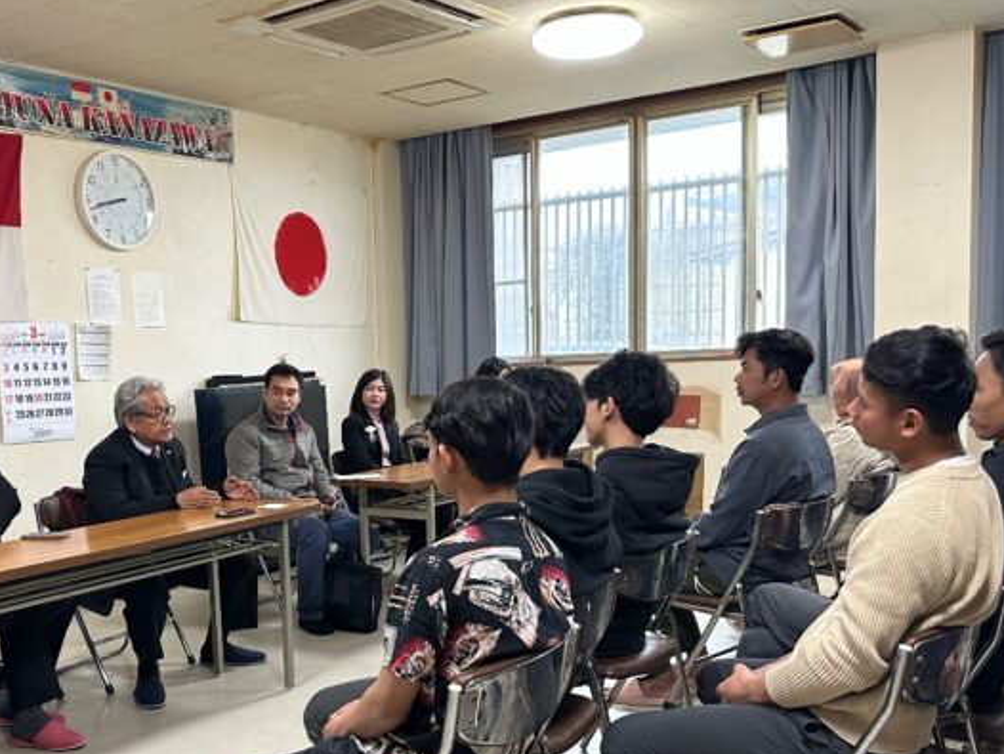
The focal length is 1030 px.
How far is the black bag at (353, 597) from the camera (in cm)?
457.0
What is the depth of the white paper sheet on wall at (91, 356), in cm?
539.8
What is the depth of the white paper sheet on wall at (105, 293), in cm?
543.8
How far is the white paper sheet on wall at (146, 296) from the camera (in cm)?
567.2
